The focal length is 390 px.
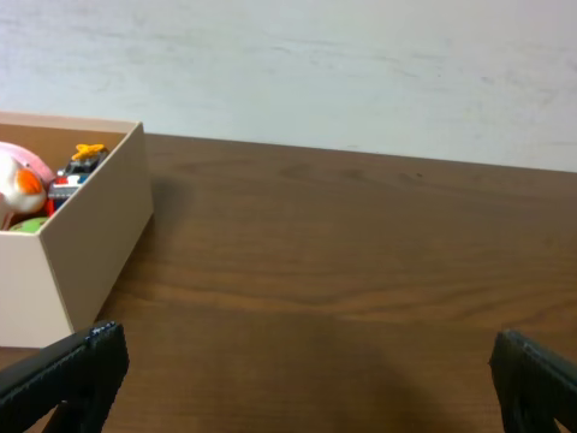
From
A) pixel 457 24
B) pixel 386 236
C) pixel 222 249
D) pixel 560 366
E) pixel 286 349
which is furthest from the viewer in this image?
pixel 457 24

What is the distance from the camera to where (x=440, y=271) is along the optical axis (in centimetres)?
38.3

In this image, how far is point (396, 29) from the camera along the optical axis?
1.697ft

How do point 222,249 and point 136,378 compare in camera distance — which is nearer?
point 136,378

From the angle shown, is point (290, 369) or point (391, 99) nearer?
point (290, 369)

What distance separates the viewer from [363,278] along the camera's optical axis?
367 millimetres

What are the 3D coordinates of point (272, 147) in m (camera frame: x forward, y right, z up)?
(0.607, -0.024, 0.107)

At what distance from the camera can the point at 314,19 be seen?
0.516m

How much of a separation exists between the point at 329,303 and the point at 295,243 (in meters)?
0.088

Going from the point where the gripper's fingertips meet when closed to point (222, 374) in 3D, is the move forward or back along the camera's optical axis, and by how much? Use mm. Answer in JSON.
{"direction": "forward", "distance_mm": 179}

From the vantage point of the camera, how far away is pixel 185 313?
31.8 centimetres

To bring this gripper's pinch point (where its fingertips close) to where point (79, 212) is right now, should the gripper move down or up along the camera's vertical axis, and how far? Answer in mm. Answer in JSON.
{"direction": "up", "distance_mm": 37}

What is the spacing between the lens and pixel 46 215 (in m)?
0.335

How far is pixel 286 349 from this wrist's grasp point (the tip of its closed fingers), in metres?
0.210

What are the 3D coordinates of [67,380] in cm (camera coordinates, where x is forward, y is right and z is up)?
(7.7, -4.3, -3.2)

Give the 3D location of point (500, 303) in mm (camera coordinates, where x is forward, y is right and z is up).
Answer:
(350, 196, -81)

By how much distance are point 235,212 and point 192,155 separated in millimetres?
159

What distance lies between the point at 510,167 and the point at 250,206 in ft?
1.426

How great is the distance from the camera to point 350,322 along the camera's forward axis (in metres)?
0.320

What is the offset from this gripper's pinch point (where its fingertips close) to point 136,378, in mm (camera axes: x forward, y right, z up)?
(172, -106, -75)

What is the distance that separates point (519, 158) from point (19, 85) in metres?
0.770

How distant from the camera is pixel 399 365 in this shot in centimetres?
28.8

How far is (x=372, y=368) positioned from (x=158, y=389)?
0.149 meters

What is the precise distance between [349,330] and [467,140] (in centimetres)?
42.2

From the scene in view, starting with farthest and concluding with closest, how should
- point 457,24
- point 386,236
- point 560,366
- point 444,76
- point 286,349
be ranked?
1. point 444,76
2. point 457,24
3. point 386,236
4. point 286,349
5. point 560,366

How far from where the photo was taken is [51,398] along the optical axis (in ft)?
0.236

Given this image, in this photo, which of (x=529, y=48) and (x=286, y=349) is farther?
(x=529, y=48)
